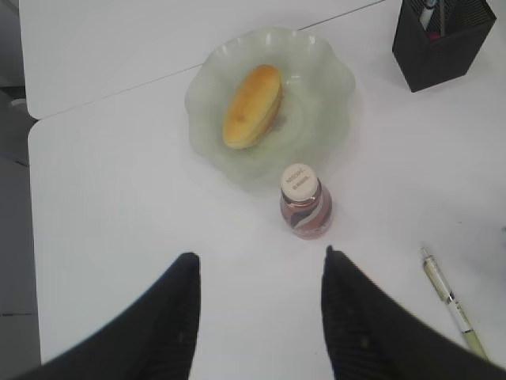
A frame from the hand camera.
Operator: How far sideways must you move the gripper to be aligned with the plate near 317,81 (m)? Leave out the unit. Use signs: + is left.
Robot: -0.081
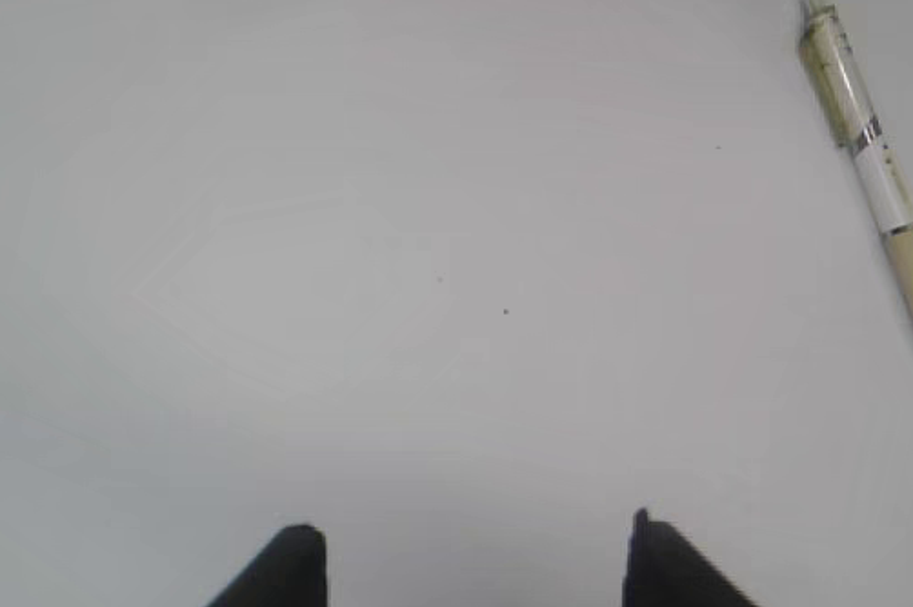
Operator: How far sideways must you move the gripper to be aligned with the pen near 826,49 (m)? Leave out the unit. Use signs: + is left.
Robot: -0.125
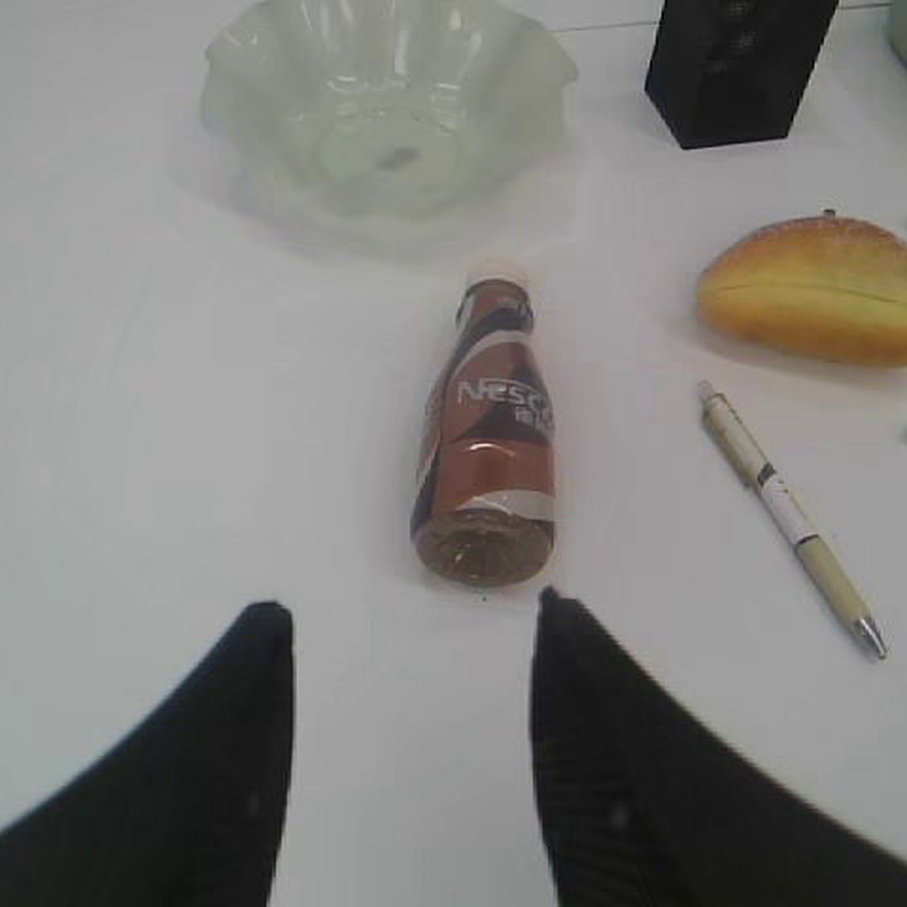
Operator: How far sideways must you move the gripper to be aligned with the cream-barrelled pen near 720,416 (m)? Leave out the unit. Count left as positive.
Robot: -0.149
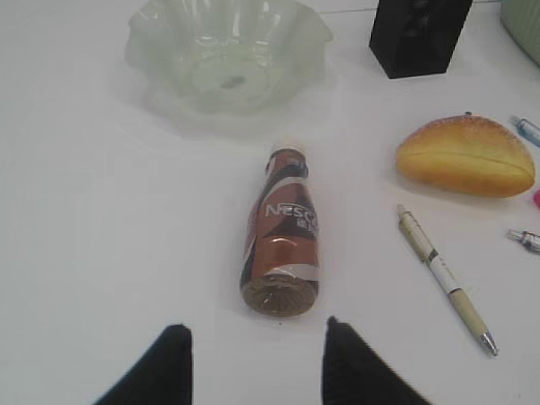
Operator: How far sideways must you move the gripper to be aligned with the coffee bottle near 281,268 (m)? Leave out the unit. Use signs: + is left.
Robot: -0.019
